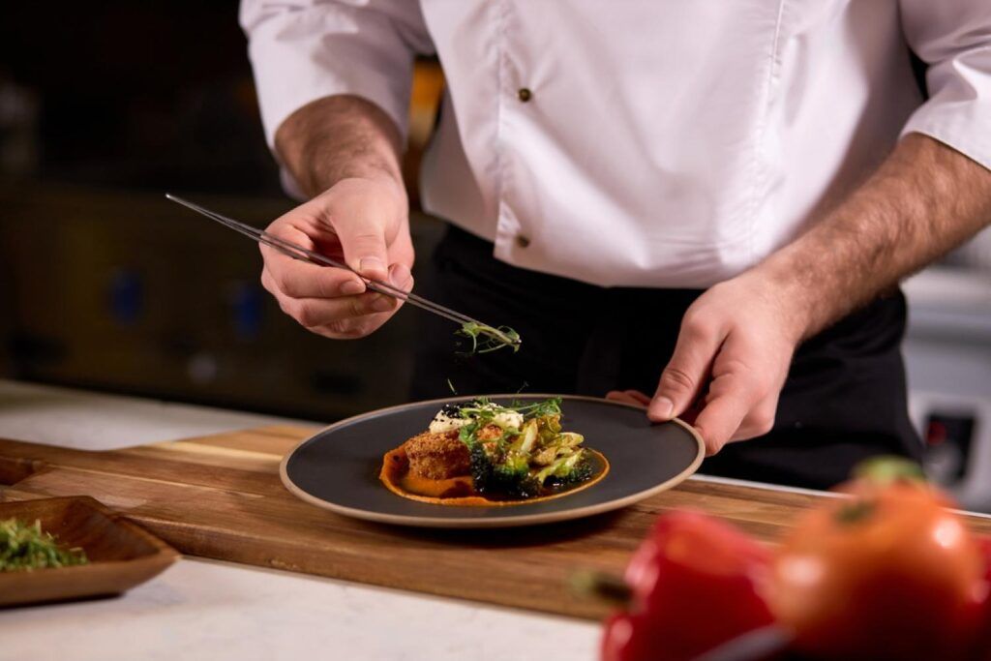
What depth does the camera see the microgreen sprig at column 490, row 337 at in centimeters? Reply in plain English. It's roughly 126.4 cm from the lens.
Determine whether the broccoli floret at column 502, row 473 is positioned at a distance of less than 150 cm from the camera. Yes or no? Yes.
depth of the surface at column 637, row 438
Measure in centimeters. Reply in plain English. It's roughly 108.6 cm from the lens.
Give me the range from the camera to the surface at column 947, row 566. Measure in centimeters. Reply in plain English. 66.7 cm from the camera.
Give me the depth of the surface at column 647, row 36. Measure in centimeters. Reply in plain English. Depth: 120.9 cm.
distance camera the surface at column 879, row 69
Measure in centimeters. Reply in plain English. The camera is 125.7 cm from the surface at column 879, row 69.
